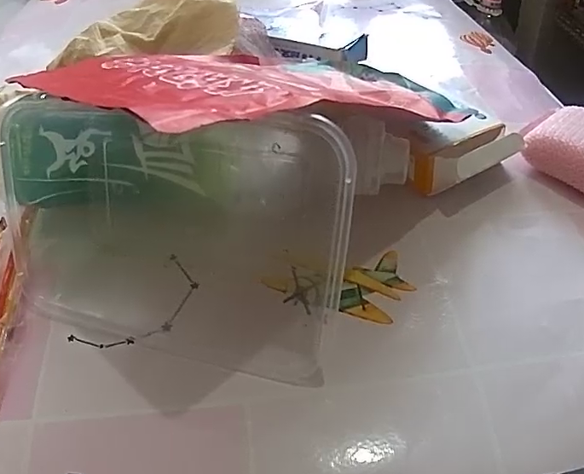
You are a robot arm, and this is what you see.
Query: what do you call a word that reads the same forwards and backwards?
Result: a palindrome
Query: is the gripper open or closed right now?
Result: i can't tell, because no gripper fingers are visible in the photo.
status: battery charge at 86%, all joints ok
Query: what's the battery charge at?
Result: the battery charge is at 86%.
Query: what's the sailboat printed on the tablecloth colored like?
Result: it's an airplane, in yellow and green
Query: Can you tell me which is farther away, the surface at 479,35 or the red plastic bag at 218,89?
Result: surface at 479,35
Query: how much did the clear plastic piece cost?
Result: can't tell from a photo
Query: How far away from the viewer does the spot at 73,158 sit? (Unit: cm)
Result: 26.3
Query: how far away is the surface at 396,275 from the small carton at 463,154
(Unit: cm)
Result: 8.9
